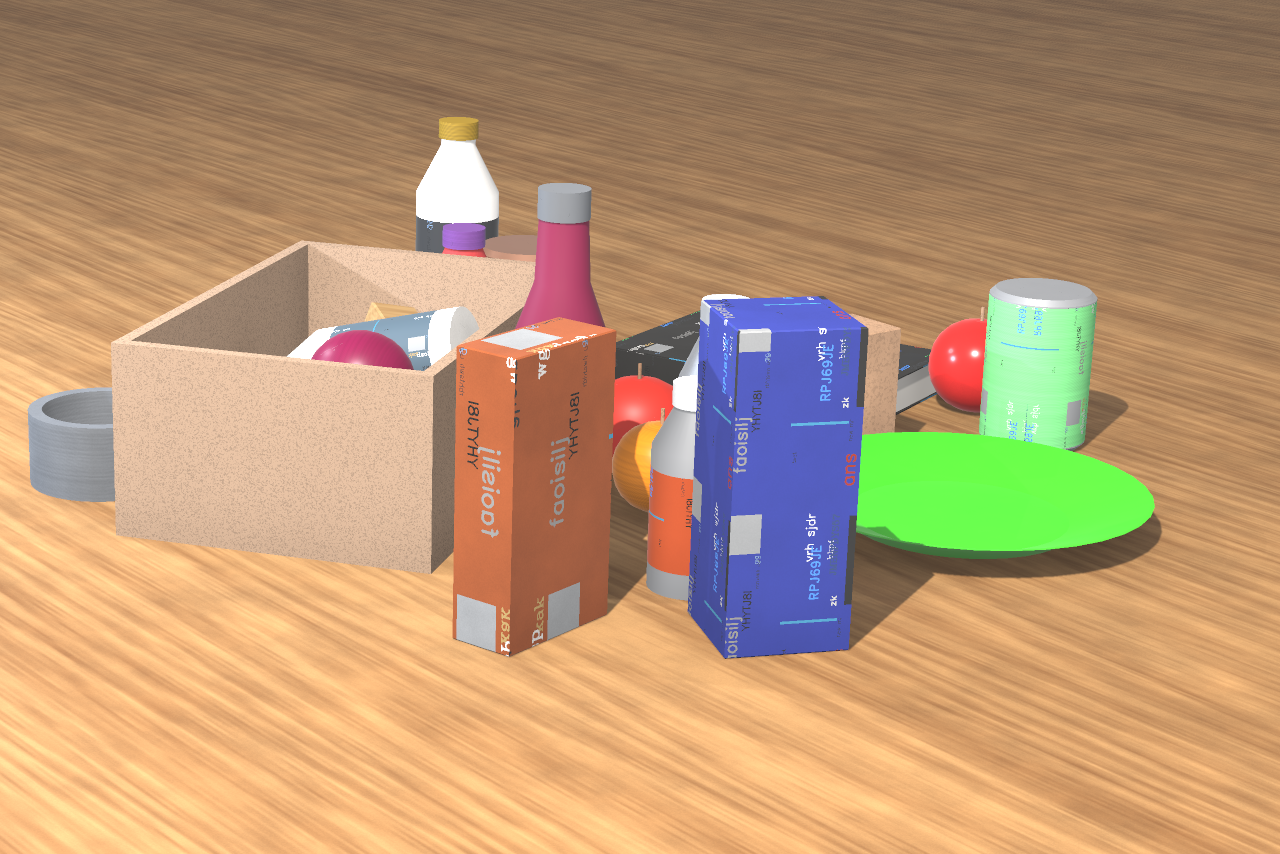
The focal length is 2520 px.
Q: Next, the distance between the surface at (327,17) and the plate @ (990,496). (in metres) Round it. Tell me briefly.
A: Around 2.3m, point to point.
Q: From where this photo was taken, how far away is the plate @ (990,496)? (in metres) Round it. Tell me briefly.
A: That's 1.6m.
Q: Which would the camera see as farther away: the box @ (776,474) or the surface at (327,17)? Tell me briefly.
A: The surface at (327,17) is further.
